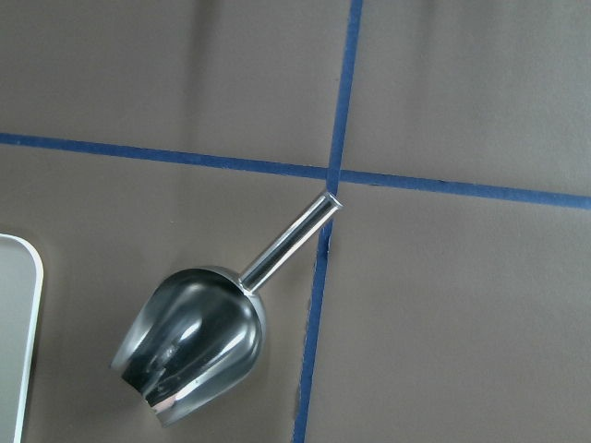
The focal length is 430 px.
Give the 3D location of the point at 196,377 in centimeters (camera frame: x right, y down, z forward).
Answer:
(-7.9, 12.4, 33.6)

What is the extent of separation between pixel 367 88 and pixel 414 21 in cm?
6.6

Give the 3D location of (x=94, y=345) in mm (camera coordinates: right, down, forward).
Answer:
(-179, 112, 379)

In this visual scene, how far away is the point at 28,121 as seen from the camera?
0.390m

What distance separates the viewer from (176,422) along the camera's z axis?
0.369 meters

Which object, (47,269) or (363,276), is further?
(47,269)

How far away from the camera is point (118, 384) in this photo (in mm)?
375

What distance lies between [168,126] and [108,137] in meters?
0.056

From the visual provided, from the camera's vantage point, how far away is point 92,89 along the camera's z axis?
38.3 centimetres

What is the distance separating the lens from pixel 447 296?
0.347 meters

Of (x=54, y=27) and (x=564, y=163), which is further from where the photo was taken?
(x=54, y=27)

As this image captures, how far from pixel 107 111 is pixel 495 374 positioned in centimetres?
39.8

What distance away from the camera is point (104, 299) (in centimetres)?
37.8

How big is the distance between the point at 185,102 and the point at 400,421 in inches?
12.78

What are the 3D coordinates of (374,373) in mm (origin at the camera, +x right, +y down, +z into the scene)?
(64, 126, 352)

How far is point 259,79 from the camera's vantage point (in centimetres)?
36.7

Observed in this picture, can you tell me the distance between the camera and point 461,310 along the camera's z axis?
13.60 inches

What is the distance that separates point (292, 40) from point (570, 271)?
29.5 centimetres

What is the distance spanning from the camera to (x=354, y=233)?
35.6cm

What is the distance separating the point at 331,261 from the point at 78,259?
226mm

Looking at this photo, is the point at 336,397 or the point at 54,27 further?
the point at 54,27
